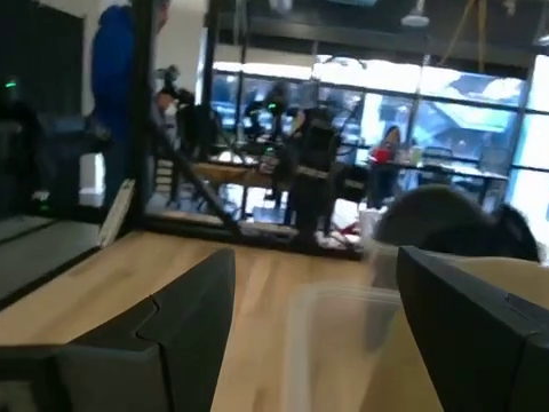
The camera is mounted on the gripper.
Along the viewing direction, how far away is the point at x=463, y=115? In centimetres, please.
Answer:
It's 453.4 cm away.
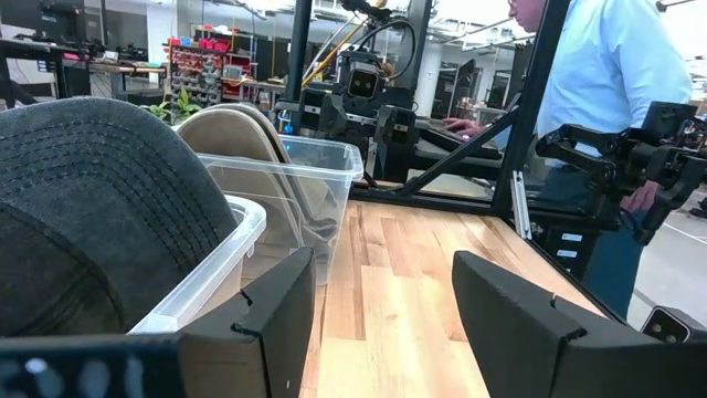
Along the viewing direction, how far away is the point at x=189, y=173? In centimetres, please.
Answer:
It's 19.1 cm away.
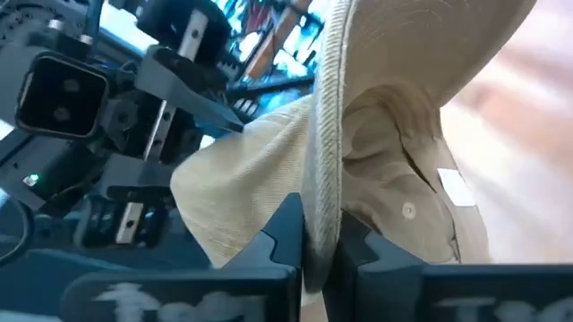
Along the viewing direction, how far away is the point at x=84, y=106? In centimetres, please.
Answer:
It's 16.4 cm away.
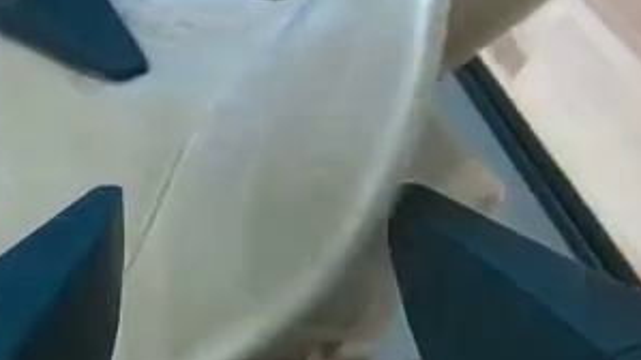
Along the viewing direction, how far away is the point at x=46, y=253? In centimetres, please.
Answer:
It's 7.7 cm away.
